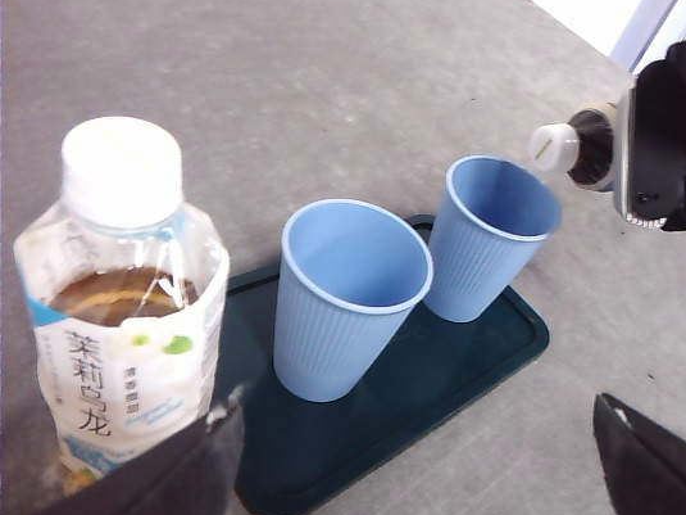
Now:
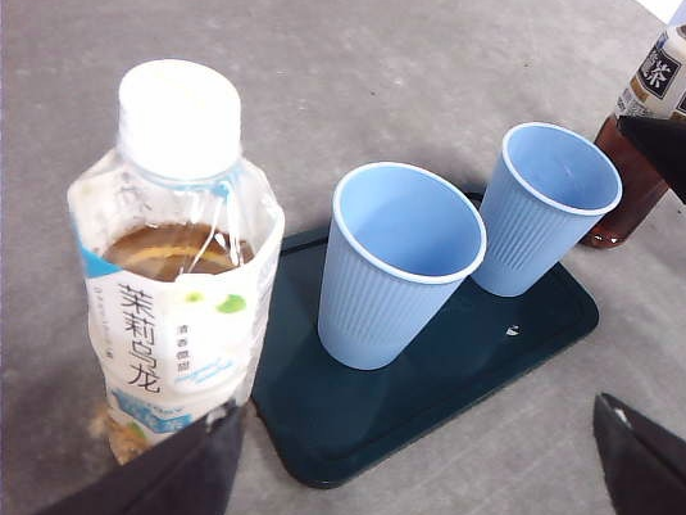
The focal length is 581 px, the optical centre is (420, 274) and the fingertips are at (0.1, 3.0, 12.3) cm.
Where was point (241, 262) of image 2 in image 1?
[186, 304]
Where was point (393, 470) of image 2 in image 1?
[352, 501]
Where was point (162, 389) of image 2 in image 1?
[112, 432]
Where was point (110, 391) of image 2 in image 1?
[61, 437]
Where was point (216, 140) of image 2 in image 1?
[156, 190]
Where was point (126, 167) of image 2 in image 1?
[71, 219]
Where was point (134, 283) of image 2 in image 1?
[80, 329]
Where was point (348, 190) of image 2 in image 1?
[296, 228]
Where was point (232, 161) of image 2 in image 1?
[174, 208]
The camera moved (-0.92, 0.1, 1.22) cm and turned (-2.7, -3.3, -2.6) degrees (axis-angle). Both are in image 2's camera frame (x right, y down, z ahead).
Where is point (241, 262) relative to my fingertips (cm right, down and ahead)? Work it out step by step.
In image 1: (186, 304)
Lens distortion: small
Corrected for the turn = (186, 304) rotated by (2.7, 3.3, 2.6) degrees = (224, 267)
Parallax in x = 224 - 241 = -17 px
Pixels from centre = 224 - 420 = -196 px
Depth = (focal length * move right - pixels from centre * move ahead) / parallax = (581 * (-0.92) - (-196) * 1.22) / (-17) = (-534.52 - (-239.12)) / (-17) = -295.4 / (-17) = 17.4 cm
Right of the camera = (x - centre x) * depth / focal length = (241 - 420) * 17.4 / 581 = -5.4 cm
Down from the camera = (y - centre y) * depth / focal length = (262 - 274) * 17.4 / 581 = -0.4 cm
From the fingertips = (right, down, depth) - fingertips = (-5.4, -0.4, 17.4) - (0.1, 3.0, 12.3) = (-5.5, -3.4, 5.1) cm
Is that point where the fingertips would close? no
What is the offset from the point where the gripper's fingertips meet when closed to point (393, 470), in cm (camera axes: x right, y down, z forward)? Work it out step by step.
In image 1: (352, 501)
Lens distortion: small, but there's too little parallax to triangulate reliably
Estimated depth ~ 33.1 cm
Right of the camera = (x - centre x) * depth / focal length = (393 - 420) * 33.1 / 581 = -1.5 cm
Down from the camera = (y - centre y) * depth / focal length = (470 - 274) * 33.1 / 581 = 11.2 cm
From the fingertips = (right, down, depth) - fingertips = (-1.5, 11.2, 33.1) - (0.1, 3.0, 12.3) = (-1.6, 8.2, 20.8) cm
Is that point where the fingertips would close? no
